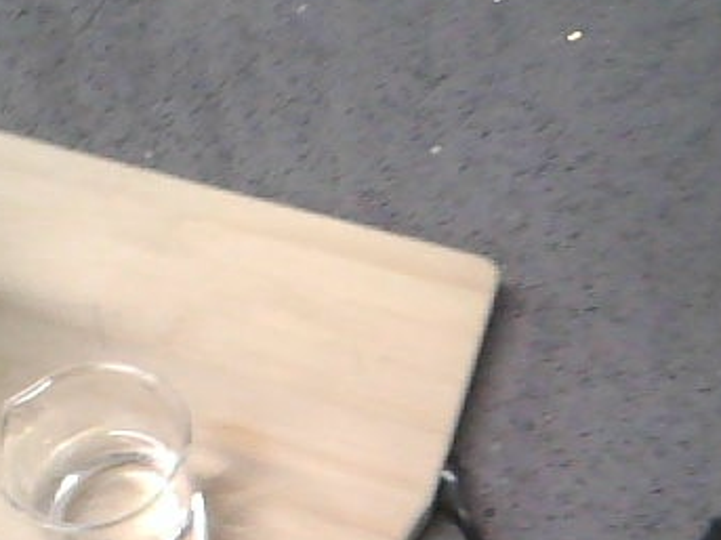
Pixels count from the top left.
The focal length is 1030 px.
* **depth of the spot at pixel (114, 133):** 43.4 cm
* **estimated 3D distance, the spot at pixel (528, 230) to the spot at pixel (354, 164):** 7.6 cm
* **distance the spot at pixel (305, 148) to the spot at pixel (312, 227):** 6.3 cm
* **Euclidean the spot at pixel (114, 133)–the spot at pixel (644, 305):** 22.5 cm
